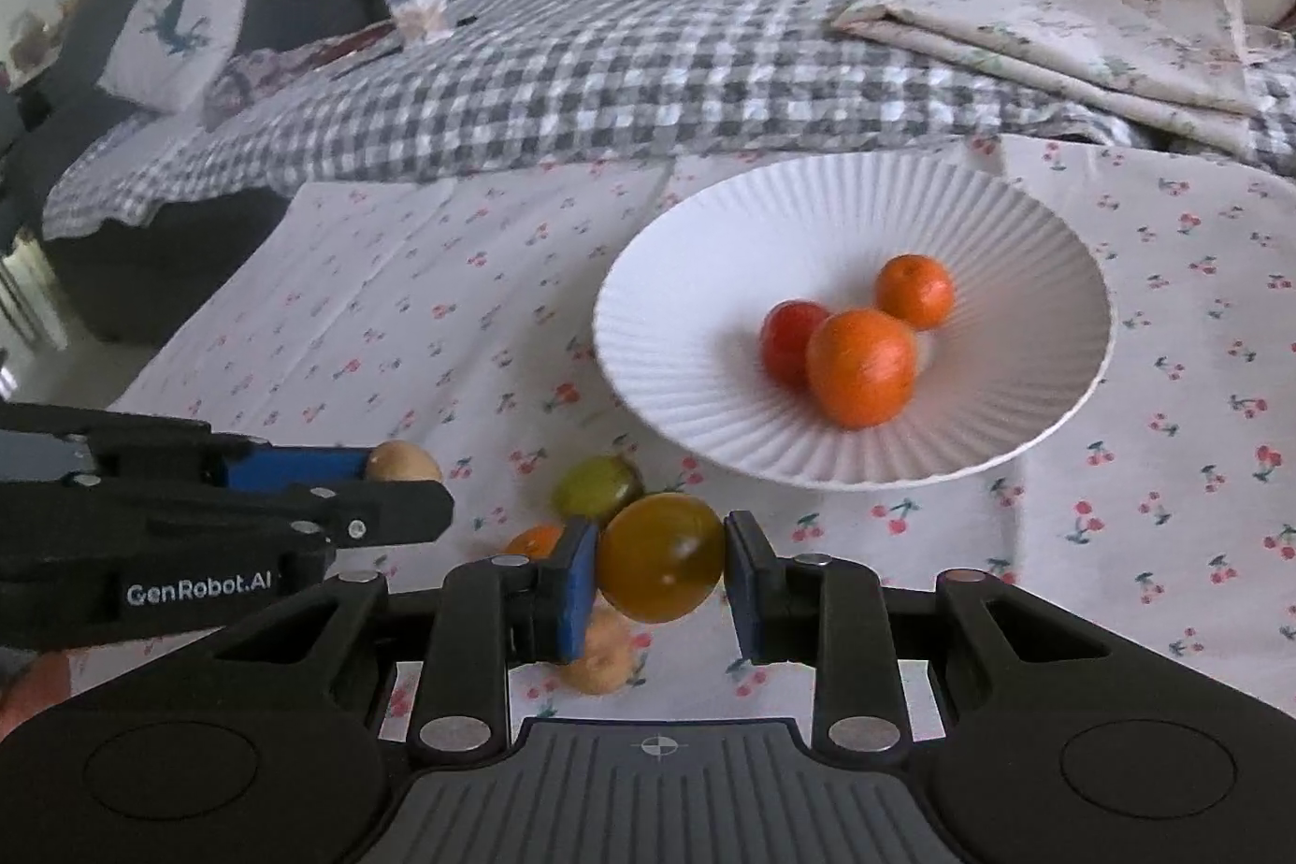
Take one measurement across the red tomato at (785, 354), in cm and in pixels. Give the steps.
Physical size ~ 3.5 cm
Opposite edges: (777, 385), (801, 300)
Size in pixels = sqrt((801 - 777)**2 + (385 - 300)**2) = 88 px
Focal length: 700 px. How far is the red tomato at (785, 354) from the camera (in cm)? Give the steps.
Depth = focal length * physical size / size in pixels = 700 * 3.5 / 88 = 27.8 cm
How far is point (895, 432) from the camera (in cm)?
23.8
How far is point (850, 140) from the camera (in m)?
0.409
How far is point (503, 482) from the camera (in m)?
0.289
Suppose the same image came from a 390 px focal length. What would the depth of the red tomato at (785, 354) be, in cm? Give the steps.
Depth = focal length * physical size / size in pixels = 390 * 3.5 / 88 = 15.5 cm
